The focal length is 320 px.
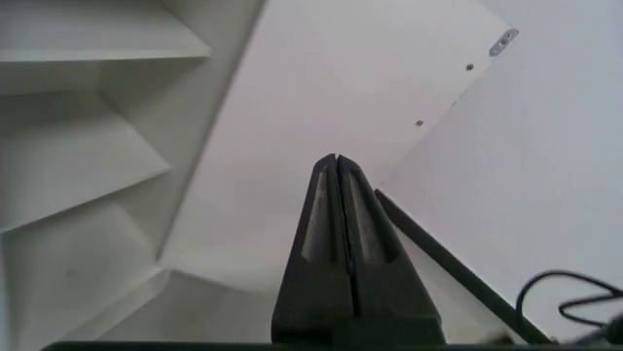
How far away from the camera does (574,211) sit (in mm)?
615
